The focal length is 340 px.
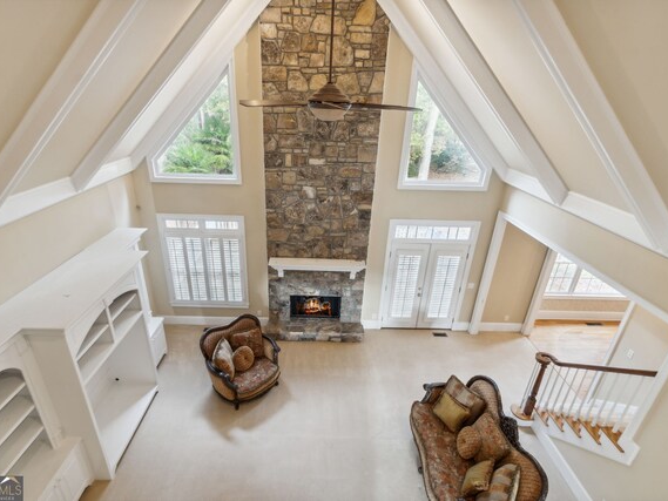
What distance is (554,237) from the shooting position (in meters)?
5.30

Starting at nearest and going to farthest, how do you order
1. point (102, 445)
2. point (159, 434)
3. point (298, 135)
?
1. point (102, 445)
2. point (159, 434)
3. point (298, 135)

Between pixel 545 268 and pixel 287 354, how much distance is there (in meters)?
5.51

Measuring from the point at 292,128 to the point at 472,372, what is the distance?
218 inches

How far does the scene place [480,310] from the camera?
743cm

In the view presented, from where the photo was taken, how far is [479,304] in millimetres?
7377

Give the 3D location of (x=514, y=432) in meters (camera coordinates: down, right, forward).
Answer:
(2.27, 2.25, 4.36)

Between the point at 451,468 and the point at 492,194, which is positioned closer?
the point at 451,468

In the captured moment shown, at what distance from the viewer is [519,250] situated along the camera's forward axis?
707cm

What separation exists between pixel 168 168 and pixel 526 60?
5714mm

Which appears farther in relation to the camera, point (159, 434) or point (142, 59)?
point (159, 434)

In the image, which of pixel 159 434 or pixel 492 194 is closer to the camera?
pixel 159 434

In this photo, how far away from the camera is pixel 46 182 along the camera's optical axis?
13.3 ft

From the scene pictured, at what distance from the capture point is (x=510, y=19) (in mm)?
3128

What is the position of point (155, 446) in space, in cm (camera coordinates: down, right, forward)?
(274, -250, 475)

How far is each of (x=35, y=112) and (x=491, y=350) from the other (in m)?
7.85

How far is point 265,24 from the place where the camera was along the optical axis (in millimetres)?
5213

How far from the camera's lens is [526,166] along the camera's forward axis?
17.8ft

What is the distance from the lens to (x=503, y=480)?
3704mm

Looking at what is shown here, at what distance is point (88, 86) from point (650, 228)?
5.60 m

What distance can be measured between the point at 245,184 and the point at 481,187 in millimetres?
4411

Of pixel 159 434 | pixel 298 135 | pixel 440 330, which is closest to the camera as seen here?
pixel 159 434

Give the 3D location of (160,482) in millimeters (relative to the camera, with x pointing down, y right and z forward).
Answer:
(2938, -2200, 4288)
